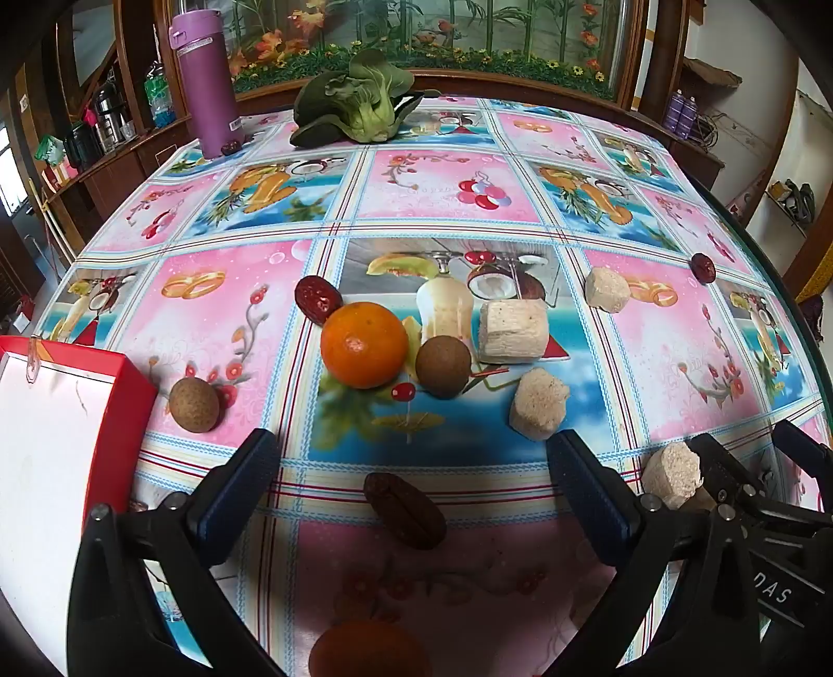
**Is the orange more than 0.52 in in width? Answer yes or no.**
yes

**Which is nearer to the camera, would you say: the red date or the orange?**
the red date

